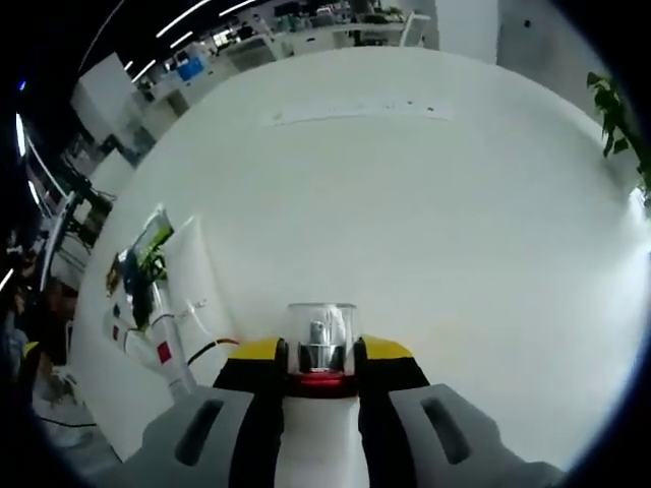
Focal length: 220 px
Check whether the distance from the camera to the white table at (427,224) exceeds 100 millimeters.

Yes

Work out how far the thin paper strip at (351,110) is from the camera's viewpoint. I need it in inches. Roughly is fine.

The depth is 10 inches.

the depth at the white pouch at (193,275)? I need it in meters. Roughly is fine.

Its depth is about 0.16 meters.

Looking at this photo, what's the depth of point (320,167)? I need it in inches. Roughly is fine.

8 inches from the camera.

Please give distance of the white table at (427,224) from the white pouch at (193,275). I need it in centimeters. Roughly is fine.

Around 20 centimeters.

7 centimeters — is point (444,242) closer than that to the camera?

No

